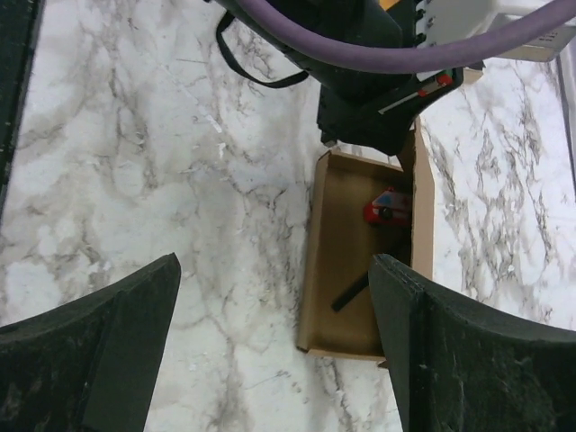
How far would I have to move to get from the point at (249, 117) to the point at (97, 276) in a straight line in cm? Round it. Write numbers in words. Twenty-one centimetres.
How far would I have to move to get from the point at (409, 13) to the point at (7, 258) in a straight line in cm? Round it. Write numbers in words. Thirty-five centimetres.
How far would I have to move to get from the point at (512, 178) to the point at (103, 184) in a straight line in cm? Round it. Write numbers in words. Fifty-one centimetres.
